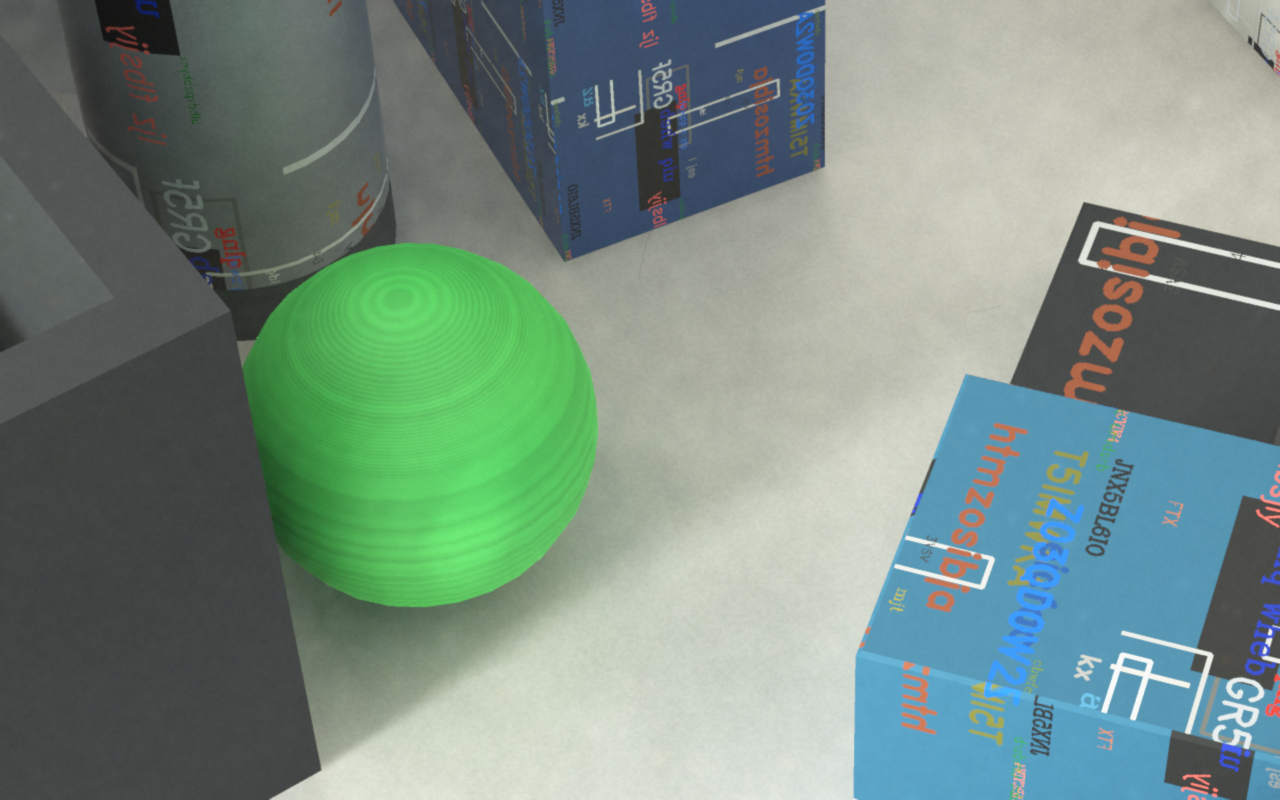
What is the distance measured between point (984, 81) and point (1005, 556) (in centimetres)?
20.6

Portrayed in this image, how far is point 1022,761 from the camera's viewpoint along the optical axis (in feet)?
1.634

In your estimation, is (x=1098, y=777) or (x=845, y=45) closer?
(x=1098, y=777)

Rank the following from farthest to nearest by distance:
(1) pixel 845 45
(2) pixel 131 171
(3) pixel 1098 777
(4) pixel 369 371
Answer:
(1) pixel 845 45, (2) pixel 131 171, (4) pixel 369 371, (3) pixel 1098 777

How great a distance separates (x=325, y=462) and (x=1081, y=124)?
0.678ft

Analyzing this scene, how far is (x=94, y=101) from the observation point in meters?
0.609

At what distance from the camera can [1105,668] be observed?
1.603ft

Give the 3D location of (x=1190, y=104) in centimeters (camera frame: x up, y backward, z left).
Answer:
(6.3, -68.0, -11.8)

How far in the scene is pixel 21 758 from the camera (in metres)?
0.520

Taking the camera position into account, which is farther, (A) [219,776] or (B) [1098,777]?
(A) [219,776]

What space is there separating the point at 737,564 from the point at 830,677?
0.032 meters

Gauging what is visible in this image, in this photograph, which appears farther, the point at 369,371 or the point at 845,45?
the point at 845,45

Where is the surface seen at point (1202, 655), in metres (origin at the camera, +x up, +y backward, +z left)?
(-0.039, -0.490, -0.087)

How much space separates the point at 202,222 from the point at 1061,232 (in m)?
0.176

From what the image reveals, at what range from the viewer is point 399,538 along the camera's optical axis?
0.555 meters

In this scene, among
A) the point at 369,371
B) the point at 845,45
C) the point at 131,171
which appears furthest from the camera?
the point at 845,45

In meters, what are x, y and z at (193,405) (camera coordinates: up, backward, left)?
(-0.001, -0.491, 0.069)

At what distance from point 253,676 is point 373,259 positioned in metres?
0.079

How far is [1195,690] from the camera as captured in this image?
0.485 metres

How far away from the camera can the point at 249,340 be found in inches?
25.36

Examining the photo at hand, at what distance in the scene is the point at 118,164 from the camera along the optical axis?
0.618m

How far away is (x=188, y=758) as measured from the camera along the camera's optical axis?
0.546 metres

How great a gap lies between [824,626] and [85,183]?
0.168 metres
